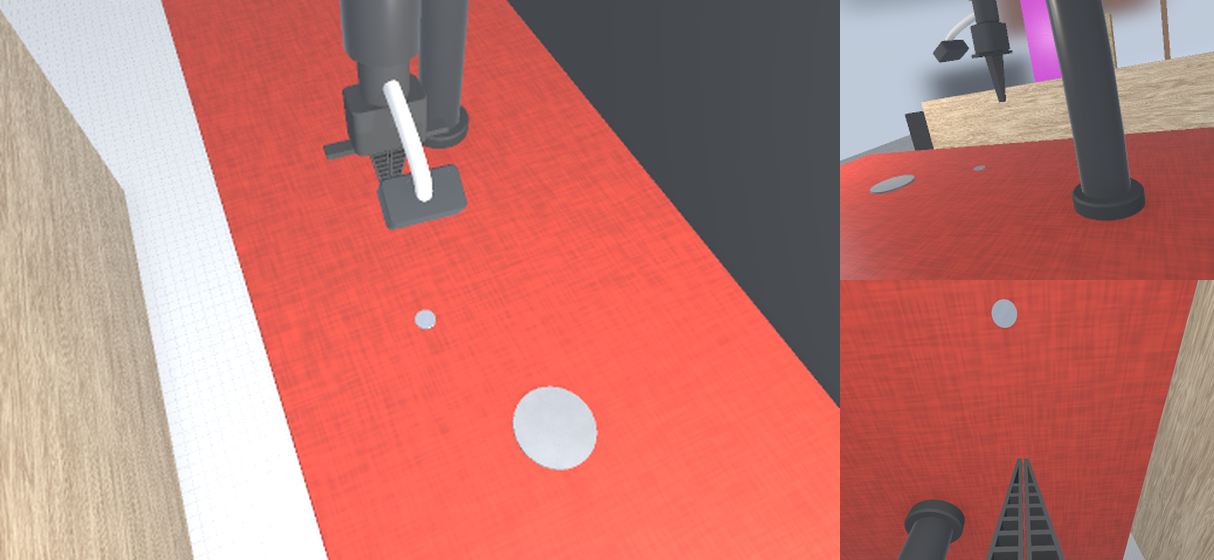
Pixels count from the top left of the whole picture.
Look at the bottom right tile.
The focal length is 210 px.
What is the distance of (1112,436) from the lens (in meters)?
0.283

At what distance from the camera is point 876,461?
28.4 cm

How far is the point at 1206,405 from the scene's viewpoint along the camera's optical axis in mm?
577

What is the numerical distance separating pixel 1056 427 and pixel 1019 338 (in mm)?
118

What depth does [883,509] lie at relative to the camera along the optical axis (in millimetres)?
327

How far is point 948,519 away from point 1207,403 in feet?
2.265

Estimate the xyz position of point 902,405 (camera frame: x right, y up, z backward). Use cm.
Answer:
(-14.9, 1.7, -24.8)

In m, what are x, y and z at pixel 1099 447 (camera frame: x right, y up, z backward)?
(0.099, -0.038, -0.290)

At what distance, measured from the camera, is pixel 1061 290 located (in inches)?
7.98

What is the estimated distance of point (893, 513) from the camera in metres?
0.333

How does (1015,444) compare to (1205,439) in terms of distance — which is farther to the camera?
(1205,439)

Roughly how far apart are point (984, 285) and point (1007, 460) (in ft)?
0.682

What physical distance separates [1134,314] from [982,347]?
6.29 inches

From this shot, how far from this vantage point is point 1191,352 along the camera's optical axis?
614mm

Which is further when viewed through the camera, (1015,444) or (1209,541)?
(1209,541)

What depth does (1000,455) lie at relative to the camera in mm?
289
